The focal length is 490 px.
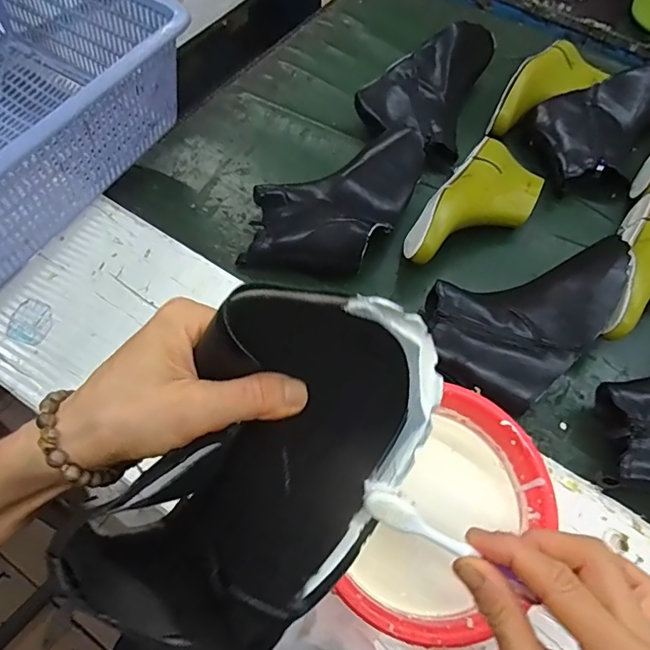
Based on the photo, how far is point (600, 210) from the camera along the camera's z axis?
0.687 m

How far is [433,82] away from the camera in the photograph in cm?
72.1

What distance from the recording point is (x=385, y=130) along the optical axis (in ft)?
2.187

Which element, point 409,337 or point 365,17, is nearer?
point 409,337

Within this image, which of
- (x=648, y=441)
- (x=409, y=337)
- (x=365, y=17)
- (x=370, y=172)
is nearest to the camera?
(x=409, y=337)

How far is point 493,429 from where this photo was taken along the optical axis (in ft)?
1.382

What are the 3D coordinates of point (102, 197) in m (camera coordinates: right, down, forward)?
(-0.270, -0.154, 0.597)

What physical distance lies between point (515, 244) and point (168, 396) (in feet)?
1.839

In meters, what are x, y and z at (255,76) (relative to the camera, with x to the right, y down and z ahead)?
(-0.114, -0.409, 0.813)

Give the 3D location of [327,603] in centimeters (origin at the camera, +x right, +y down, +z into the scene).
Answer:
(0.2, 22.3, 39.6)

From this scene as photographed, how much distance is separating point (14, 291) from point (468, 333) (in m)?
0.496

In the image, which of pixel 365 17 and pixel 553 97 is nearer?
pixel 553 97

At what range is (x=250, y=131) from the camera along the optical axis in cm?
74.1

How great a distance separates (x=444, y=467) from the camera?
439 mm

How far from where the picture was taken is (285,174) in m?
0.698

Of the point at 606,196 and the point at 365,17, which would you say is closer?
the point at 606,196

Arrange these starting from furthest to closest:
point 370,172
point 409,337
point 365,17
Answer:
point 365,17 → point 370,172 → point 409,337

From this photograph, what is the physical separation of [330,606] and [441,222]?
41.2cm

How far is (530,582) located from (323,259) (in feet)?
1.314

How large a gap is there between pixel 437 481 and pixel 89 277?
0.426 metres

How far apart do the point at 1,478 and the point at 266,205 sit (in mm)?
458

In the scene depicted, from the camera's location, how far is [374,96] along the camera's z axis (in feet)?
2.356

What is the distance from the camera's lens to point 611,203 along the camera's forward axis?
0.694 metres
